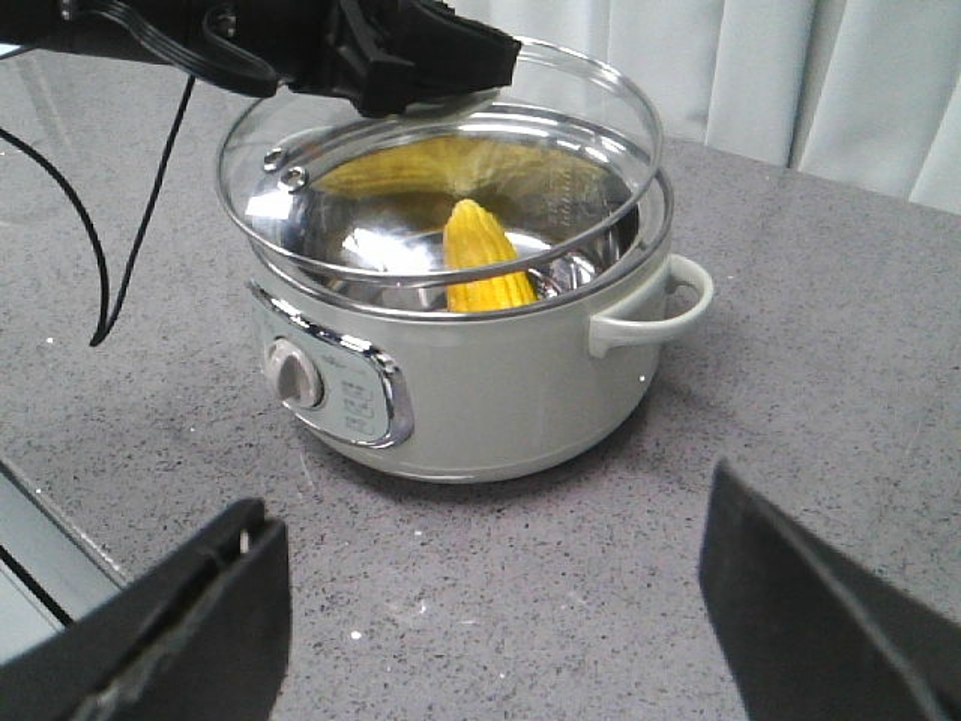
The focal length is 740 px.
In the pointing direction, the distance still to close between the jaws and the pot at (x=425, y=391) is twenty-three centimetres.
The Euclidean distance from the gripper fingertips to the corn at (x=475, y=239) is thirty-five centimetres.
